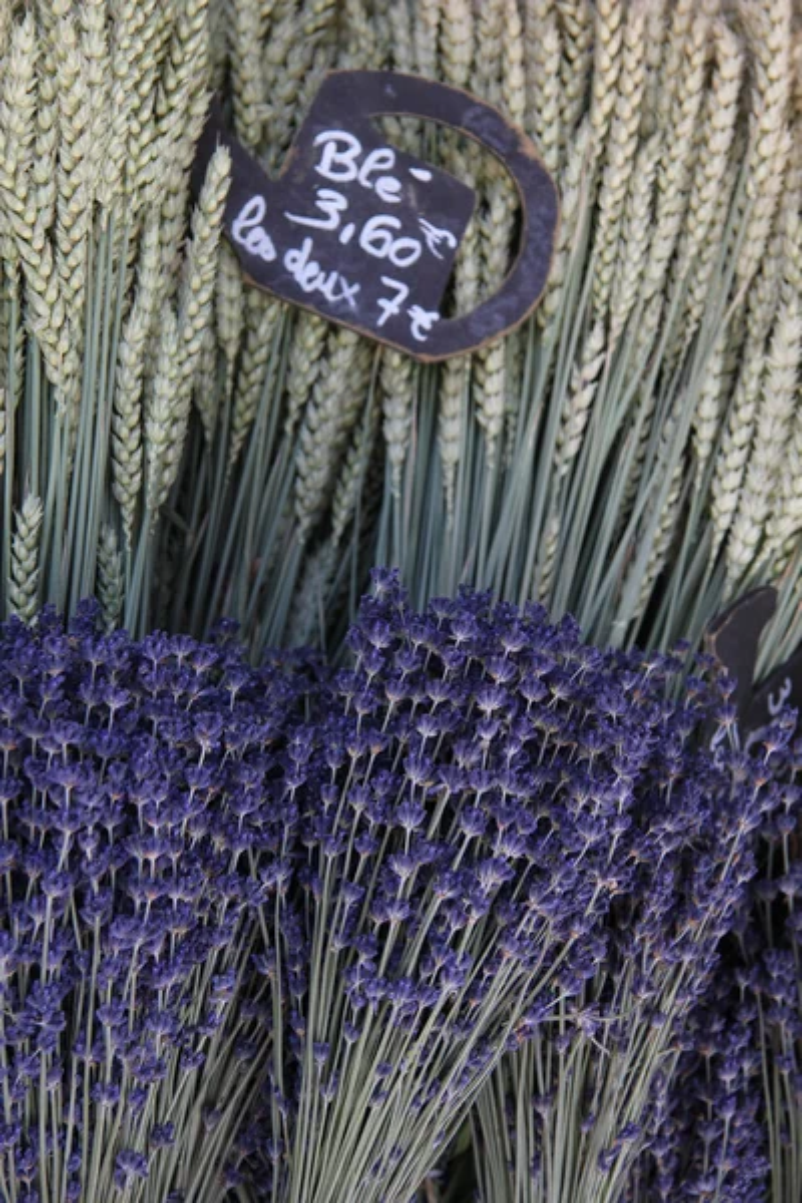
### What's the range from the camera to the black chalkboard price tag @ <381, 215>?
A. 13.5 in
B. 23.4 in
B

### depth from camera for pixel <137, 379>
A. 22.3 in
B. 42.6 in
A

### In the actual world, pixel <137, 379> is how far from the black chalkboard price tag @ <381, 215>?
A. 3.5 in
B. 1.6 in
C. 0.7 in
A

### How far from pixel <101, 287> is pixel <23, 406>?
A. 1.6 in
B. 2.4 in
A

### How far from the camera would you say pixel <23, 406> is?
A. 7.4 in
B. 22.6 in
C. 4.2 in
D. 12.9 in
B

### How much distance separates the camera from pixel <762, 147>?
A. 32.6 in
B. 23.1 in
B

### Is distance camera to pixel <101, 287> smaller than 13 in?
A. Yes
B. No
B

